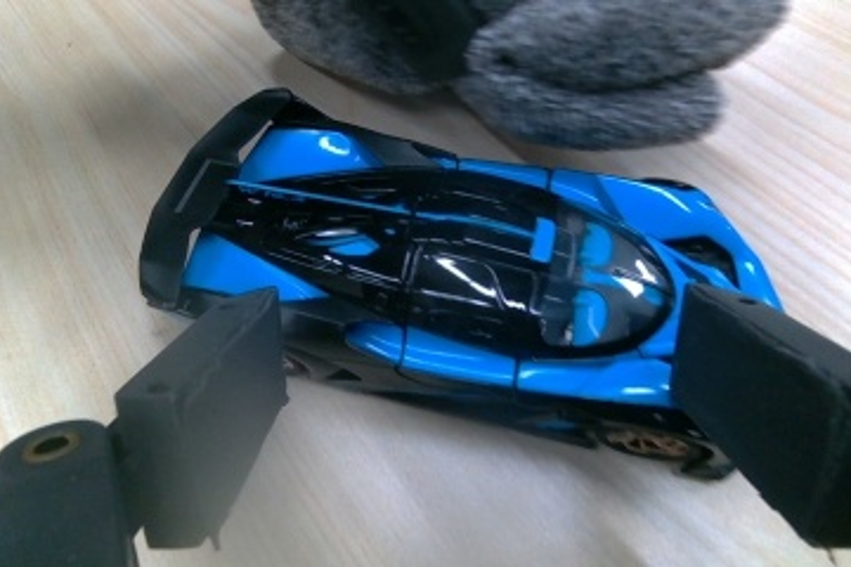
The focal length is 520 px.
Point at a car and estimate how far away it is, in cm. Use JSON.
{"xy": [478, 277], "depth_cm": 10.6}
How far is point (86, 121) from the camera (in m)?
0.183
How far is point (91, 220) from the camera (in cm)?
15.9
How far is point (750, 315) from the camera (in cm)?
7.3
